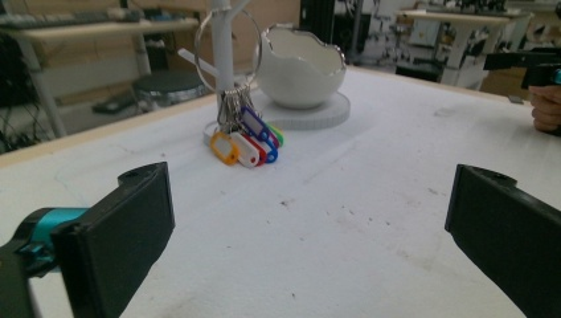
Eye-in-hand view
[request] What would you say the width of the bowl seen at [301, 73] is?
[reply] Looks like 11.3 centimetres.
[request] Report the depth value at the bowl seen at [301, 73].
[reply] The depth is 36.5 centimetres.
